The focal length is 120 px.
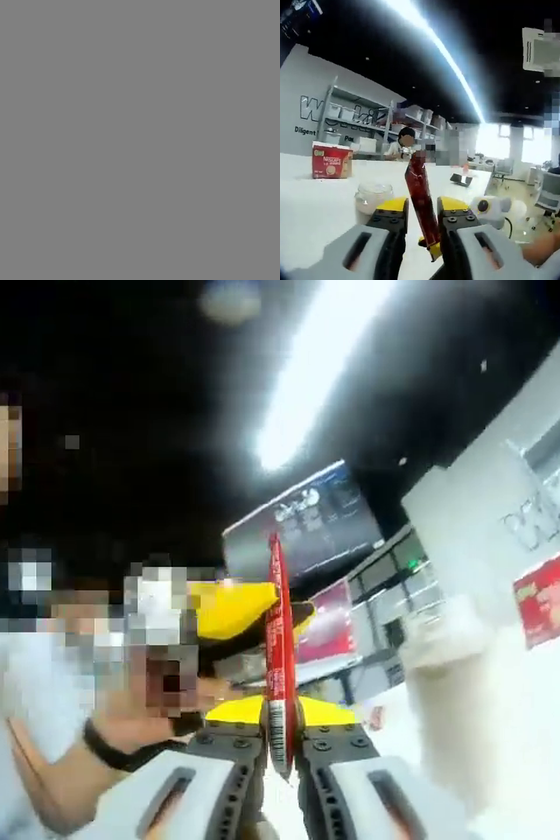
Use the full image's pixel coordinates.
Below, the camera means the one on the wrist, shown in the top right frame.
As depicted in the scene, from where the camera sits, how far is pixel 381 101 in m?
3.29

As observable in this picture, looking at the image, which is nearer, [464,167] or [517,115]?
[464,167]

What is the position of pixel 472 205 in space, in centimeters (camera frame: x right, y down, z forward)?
(9.7, 12.3, 19.3)

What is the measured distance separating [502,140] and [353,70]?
605.3cm

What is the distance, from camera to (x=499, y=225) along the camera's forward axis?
0.14 metres

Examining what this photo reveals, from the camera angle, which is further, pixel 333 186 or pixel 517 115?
pixel 517 115

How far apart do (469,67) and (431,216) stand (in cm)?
279.3

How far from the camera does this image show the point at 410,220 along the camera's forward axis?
346 millimetres

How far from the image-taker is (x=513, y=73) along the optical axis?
176.4 cm

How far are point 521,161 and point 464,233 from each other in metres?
5.95

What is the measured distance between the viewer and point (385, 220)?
0.223 feet

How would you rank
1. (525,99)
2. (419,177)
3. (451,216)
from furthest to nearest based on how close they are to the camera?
(525,99)
(419,177)
(451,216)

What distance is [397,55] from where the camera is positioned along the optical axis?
2078mm

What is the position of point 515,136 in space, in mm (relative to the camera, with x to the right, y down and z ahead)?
(4255, -183, 4287)

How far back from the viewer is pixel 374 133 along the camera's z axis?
317.4 centimetres

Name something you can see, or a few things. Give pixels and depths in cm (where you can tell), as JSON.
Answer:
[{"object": "glass cup", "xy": [373, 199]}, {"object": "white table", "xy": [302, 216]}, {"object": "red coffee pouch", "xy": [421, 201], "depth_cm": 10.1}]

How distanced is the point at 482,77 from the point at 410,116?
221.1cm

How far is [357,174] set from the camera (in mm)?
727
